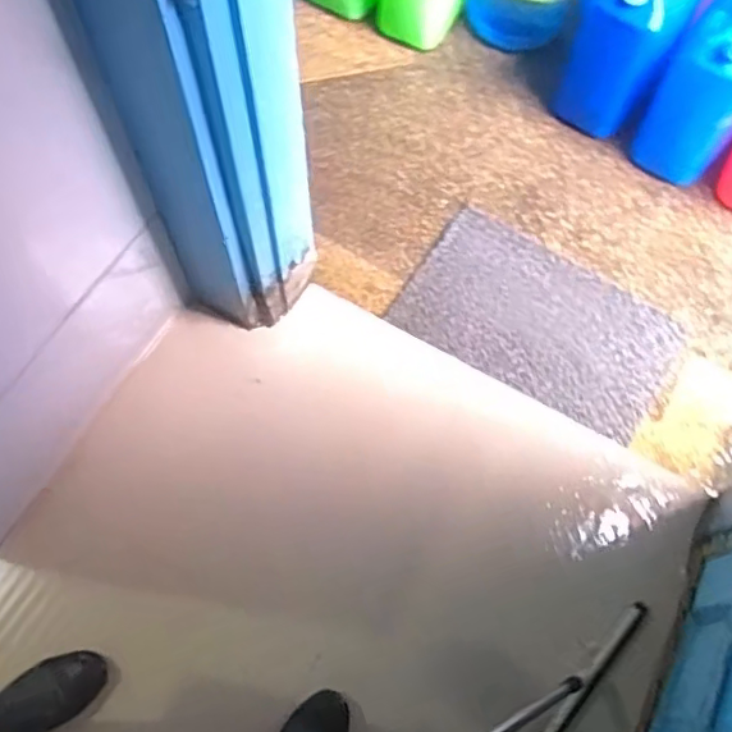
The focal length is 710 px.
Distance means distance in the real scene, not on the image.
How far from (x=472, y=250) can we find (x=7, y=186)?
3.416 ft

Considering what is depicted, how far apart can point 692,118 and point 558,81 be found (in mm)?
399

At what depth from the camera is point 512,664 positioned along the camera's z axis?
1.17 meters

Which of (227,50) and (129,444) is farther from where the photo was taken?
(129,444)

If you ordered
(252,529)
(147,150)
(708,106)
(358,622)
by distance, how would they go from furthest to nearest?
(708,106) > (252,529) > (358,622) > (147,150)

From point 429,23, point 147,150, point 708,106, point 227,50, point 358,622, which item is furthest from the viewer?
point 429,23

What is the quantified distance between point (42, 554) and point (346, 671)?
2.114ft

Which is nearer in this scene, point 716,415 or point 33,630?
point 33,630

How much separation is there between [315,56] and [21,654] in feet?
5.15

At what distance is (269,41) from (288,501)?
824mm

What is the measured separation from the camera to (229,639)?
1270 millimetres

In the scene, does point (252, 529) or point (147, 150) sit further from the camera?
point (252, 529)

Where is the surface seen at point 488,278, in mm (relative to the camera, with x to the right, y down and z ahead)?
(283, -201, 1652)

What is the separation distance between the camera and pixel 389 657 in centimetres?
121.3

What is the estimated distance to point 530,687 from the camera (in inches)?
44.71

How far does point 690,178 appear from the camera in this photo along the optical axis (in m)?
1.71

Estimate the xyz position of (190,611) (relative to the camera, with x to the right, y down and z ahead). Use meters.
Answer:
(-0.330, 0.461, 1.325)

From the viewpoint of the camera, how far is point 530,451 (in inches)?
52.13

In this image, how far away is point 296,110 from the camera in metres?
1.11

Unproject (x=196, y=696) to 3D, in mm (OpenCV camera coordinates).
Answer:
(-285, 557, 1181)

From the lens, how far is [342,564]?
1331 millimetres

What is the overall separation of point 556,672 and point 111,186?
104.0 cm

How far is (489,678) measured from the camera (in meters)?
1.17
